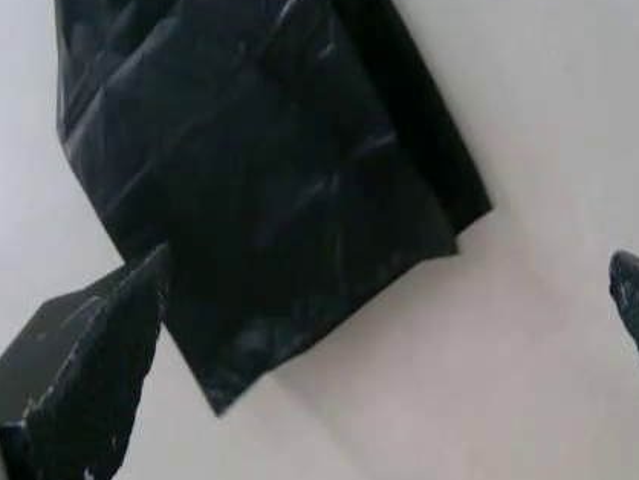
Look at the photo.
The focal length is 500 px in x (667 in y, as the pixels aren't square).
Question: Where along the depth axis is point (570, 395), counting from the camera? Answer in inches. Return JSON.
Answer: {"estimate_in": 18.9}

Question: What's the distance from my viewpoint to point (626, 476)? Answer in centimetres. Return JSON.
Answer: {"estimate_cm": 49.8}

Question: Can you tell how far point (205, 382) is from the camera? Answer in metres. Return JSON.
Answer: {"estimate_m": 0.481}

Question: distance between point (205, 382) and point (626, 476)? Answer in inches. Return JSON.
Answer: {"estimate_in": 17.2}

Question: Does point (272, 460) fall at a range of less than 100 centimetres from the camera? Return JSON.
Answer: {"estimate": true}

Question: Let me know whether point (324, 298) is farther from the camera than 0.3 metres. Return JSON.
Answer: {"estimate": true}

